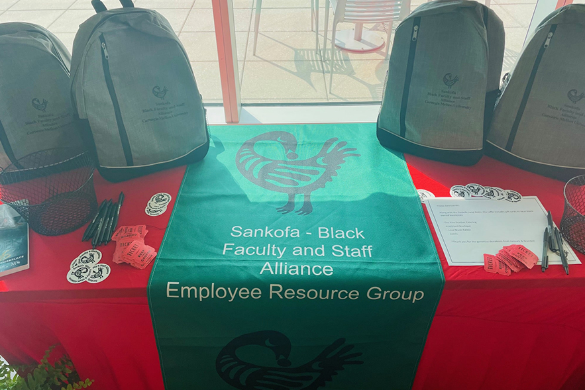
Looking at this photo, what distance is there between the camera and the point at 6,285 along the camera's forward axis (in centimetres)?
80

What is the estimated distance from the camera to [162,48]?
100cm

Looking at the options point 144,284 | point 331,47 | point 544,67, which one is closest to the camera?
point 144,284

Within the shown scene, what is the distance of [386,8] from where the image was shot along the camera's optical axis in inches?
75.0

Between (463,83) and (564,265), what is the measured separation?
0.52m

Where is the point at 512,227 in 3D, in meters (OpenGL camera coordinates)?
(0.53, -0.08, -0.92)

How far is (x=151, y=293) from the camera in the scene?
0.80 metres

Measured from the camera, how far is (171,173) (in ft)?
3.66

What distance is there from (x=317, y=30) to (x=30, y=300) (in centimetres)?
203

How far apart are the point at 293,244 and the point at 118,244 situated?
15.8 inches

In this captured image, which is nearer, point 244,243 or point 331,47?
point 244,243

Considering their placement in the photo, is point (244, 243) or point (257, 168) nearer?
point (244, 243)

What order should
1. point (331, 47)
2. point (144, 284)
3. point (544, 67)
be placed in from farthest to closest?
point (331, 47) > point (544, 67) > point (144, 284)

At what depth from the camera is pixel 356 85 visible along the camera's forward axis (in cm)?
215

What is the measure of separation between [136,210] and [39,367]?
0.40m

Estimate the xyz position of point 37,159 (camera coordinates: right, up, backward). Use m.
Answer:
(-0.69, 0.09, -1.02)

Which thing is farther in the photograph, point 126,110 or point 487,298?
point 126,110

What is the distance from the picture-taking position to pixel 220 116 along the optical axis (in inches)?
70.3

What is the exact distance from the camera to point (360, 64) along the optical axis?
88.8 inches

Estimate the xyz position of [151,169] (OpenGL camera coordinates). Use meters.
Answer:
(-0.40, 0.07, -1.08)

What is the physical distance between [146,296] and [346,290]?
0.43m

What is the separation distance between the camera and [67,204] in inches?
37.0

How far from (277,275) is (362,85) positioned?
160 cm
